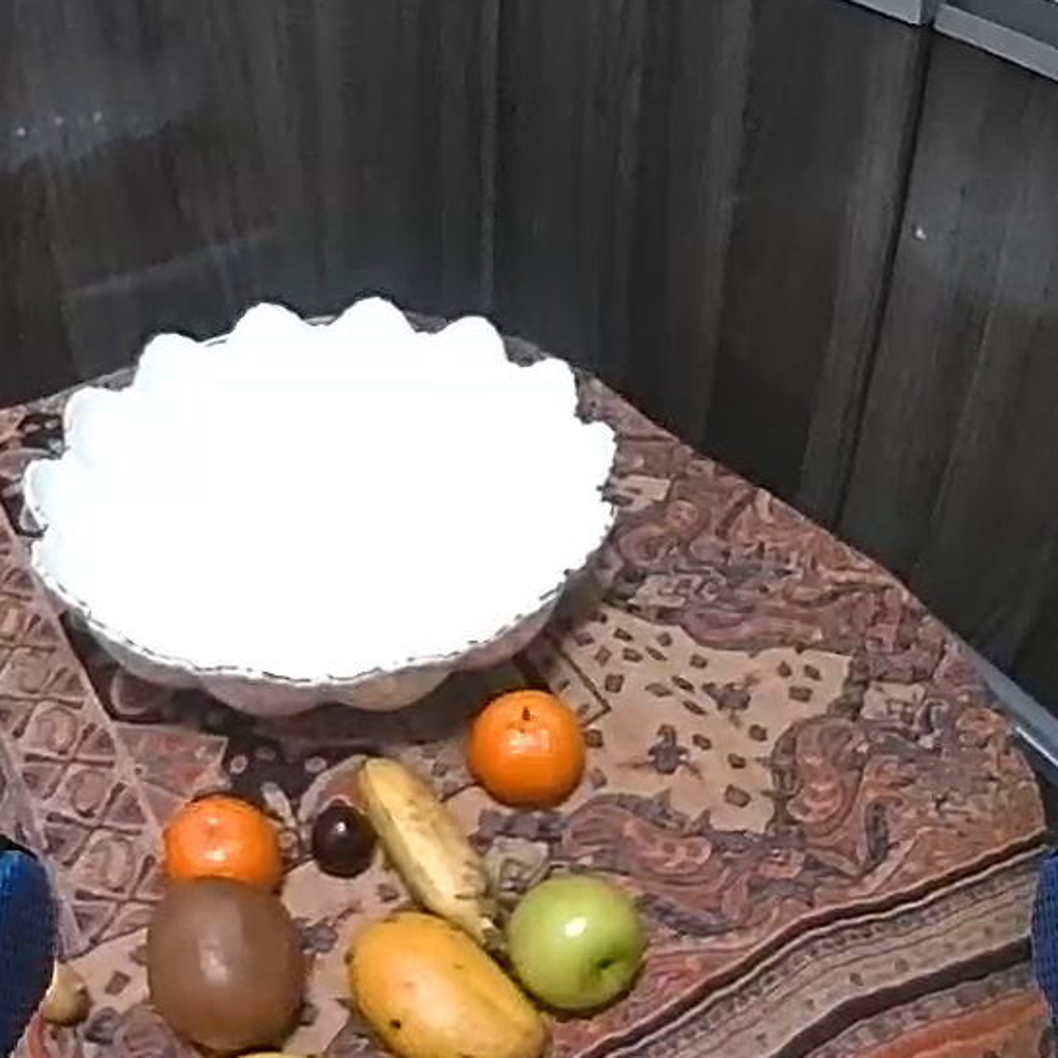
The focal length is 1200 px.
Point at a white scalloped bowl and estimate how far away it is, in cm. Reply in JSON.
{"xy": [90, 494], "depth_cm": 57.6}
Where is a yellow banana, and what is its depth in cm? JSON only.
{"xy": [424, 839], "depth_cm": 44.8}
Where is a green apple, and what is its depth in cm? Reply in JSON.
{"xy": [579, 940], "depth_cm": 39.9}
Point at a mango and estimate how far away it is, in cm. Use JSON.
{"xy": [443, 994], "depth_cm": 38.6}
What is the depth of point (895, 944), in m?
0.432
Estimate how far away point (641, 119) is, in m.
0.715
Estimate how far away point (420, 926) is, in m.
0.406
